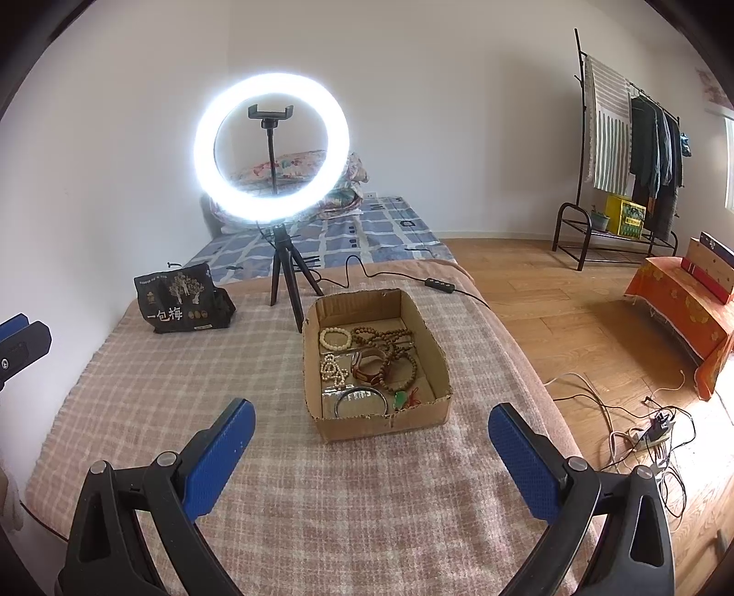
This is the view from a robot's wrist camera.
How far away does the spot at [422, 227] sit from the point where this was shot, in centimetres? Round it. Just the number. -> 108
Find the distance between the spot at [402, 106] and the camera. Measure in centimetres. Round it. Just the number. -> 134
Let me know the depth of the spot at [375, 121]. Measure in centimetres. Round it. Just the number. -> 139
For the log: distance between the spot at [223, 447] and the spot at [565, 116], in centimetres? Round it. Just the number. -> 244
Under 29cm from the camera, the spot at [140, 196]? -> nope
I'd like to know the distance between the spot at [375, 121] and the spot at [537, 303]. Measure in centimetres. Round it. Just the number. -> 136
